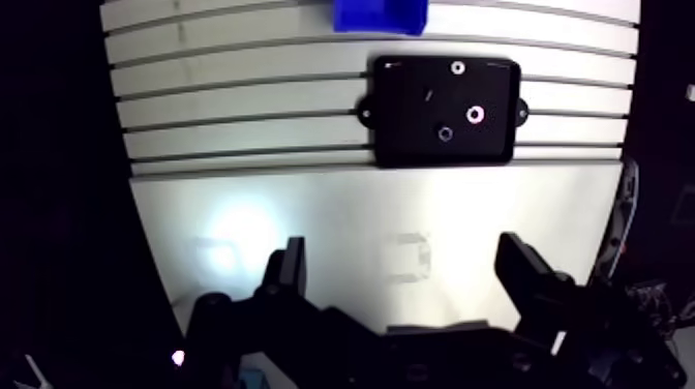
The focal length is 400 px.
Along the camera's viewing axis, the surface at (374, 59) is 48.5 centimetres out.
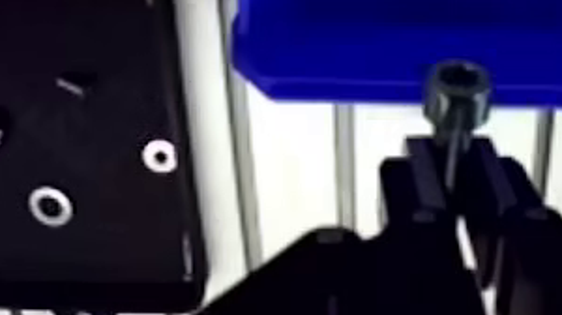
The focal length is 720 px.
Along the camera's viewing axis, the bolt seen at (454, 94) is 15.3 centimetres out.
